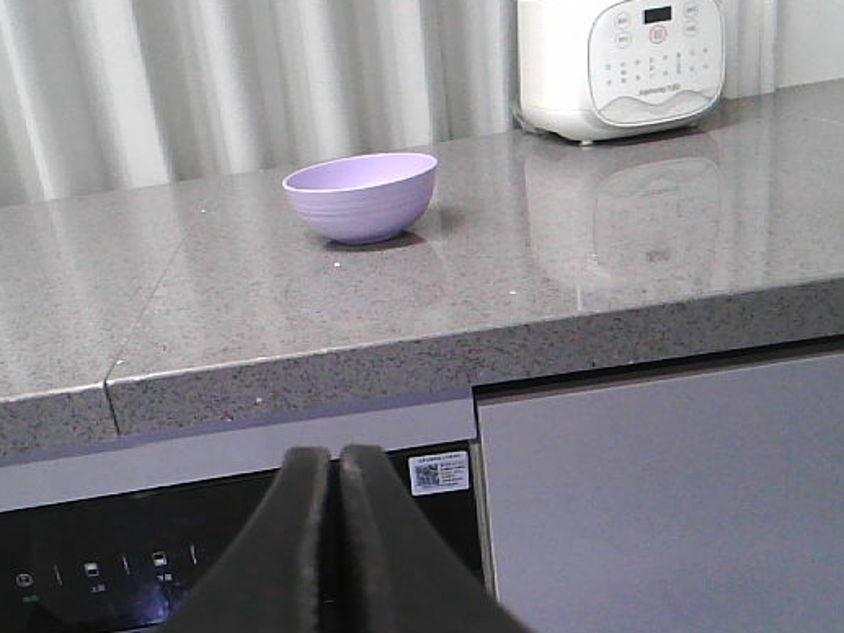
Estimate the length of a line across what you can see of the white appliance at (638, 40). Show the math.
True size ≈ 22.5 cm
Opposite edges: (518, 40), (724, 40)
Size in the image = 724 − 518 = 206 px
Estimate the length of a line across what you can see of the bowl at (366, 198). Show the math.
True size ≈ 11.7 cm
Opposite edges: (296, 211), (434, 186)
Size in the image = √((434 − 296)² + (211 − 186)²) = 140 px
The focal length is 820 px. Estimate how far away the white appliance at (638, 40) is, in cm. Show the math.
Depth = focal length × true size / size in the image = 820 × 22.5 / 206 = 89.6 cm
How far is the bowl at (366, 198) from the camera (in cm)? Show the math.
Depth = focal length × true size / size in the image = 820 × 11.7 / 140 = 68.5 cm
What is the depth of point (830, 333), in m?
0.512
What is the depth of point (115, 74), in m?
1.085
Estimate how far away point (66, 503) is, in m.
0.554
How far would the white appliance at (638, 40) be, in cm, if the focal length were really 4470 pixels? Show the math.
Depth = focal length × true size / size in the image = 4470 × 22.5 / 206 = 488.2 cm
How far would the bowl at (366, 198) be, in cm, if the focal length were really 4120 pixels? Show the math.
Depth = focal length × true size / size in the image = 4120 × 11.7 / 140 = 344.3 cm
